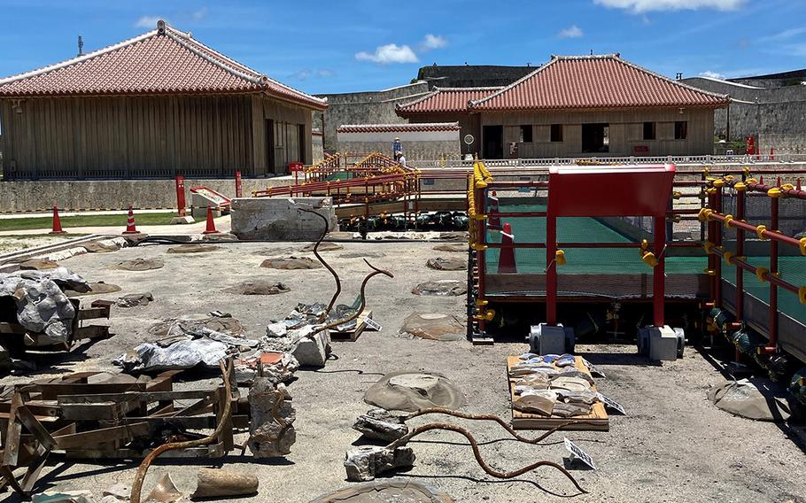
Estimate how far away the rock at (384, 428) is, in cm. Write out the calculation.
Opposite edges: (357, 417), (406, 434)
Real size ≈ 36.3 cm
Size in pixels = √((406 − 357)² + (434 − 417)²) = 52 px
Focal length ≈ 800 px
Distance from the camera = focal length × real size / size in pixels = 800 × 36.3 / 52 = 558.5 cm
